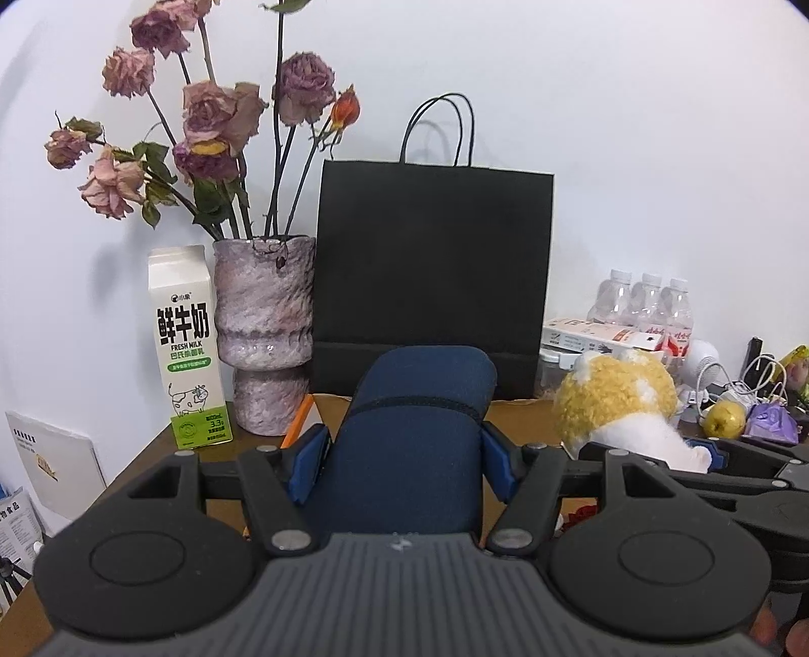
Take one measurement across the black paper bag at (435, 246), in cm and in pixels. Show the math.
Real size ~ 24.5 cm
Endpoints: (317, 240), (548, 252)
Size in the image = sqrt((548 - 317)**2 + (252 - 240)**2) = 231 px
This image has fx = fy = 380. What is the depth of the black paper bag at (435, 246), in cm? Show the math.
Distance from the camera = focal length * real size / size in the image = 380 * 24.5 / 231 = 40.3 cm
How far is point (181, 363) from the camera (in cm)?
36.2
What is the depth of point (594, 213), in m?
0.475
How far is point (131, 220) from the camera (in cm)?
47.2
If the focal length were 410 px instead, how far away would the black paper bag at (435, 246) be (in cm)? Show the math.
Distance from the camera = focal length * real size / size in the image = 410 * 24.5 / 231 = 43.5 cm
